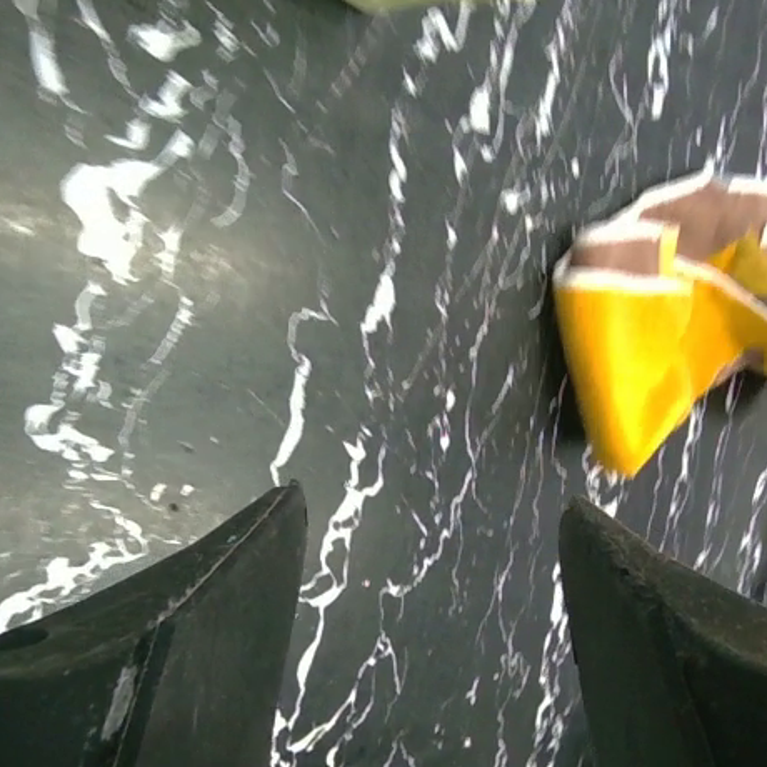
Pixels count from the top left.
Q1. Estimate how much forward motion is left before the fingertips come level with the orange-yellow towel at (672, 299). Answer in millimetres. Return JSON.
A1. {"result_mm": 245}

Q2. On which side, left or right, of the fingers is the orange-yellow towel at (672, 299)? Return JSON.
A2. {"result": "right"}

